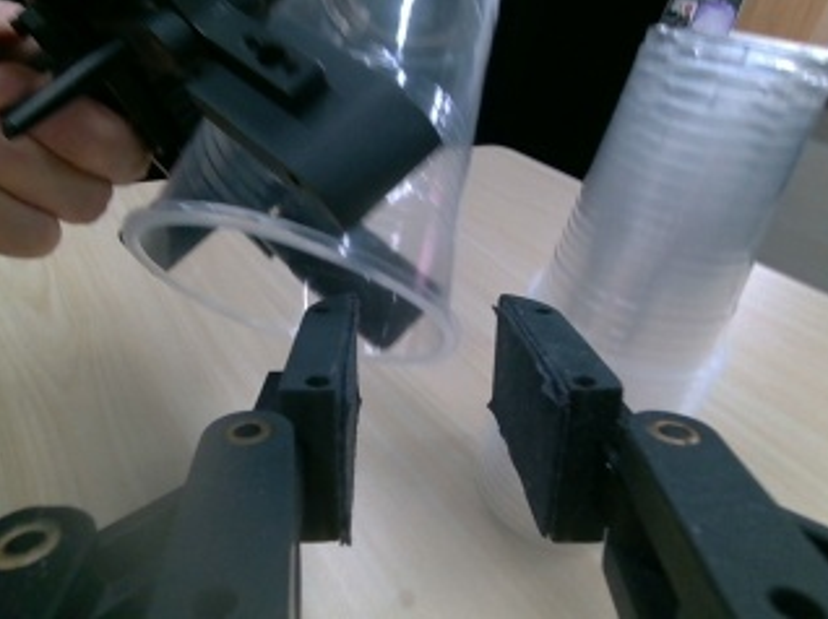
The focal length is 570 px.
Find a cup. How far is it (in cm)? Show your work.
Position in the image: (641, 276)
Endpoints: (590, 174), (759, 241)
Span in the image = √((759 - 590)² + (241 - 174)²) = 182 px
Physical span ≈ 5.3 cm
Depth = focal length · physical span / span in the image = 570 · 5.3 / 182 = 16.6 cm
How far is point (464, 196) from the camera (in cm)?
54.3
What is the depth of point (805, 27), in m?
1.759
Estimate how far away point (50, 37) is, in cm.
14.6
